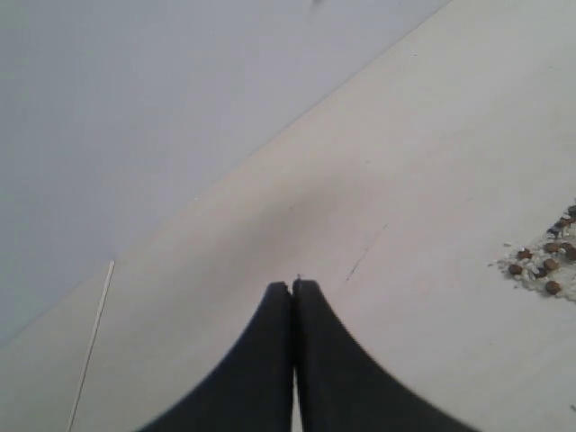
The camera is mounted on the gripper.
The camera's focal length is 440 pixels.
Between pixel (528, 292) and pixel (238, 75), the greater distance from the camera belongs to pixel (238, 75).
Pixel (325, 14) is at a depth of 61.4 cm.
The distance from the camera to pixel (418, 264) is 34.3 cm.
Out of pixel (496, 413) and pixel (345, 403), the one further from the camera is pixel (496, 413).
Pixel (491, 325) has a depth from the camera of 27.6 cm.
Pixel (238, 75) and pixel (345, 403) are 60.2 cm apart.
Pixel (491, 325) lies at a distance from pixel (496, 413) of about 5.3 cm.
